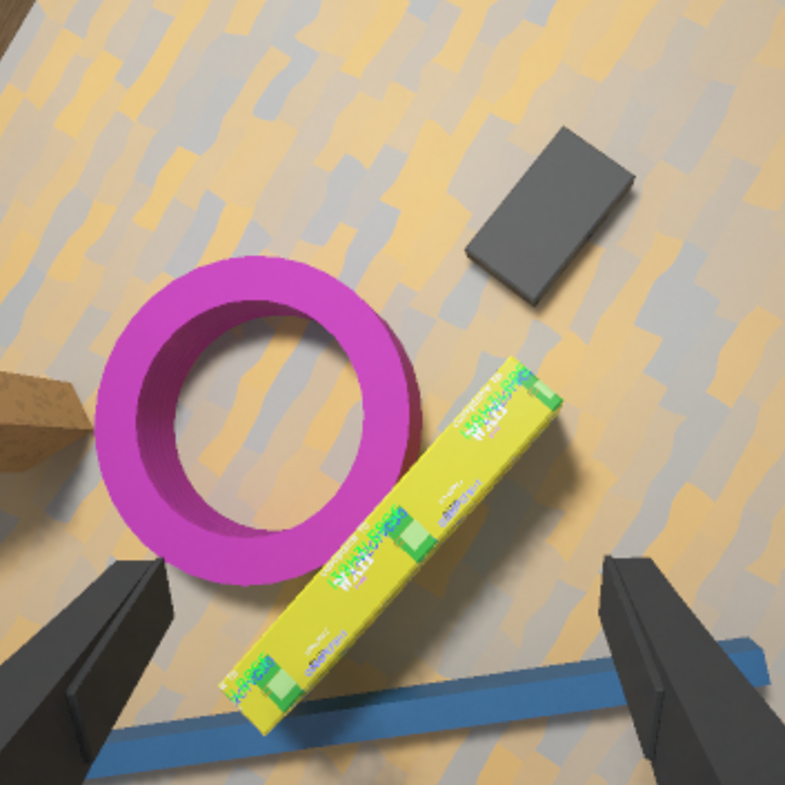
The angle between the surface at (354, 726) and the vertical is 90°.
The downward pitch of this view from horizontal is 76°.
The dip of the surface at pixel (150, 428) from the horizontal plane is 90°.
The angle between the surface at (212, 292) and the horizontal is 1°.
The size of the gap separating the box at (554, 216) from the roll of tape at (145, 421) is 3.6 cm.
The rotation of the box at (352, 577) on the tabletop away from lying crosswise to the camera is 48°.
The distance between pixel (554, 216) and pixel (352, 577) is 13.0 cm.
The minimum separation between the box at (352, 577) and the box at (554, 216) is 2.4 cm.
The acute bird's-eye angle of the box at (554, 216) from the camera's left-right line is 50°.
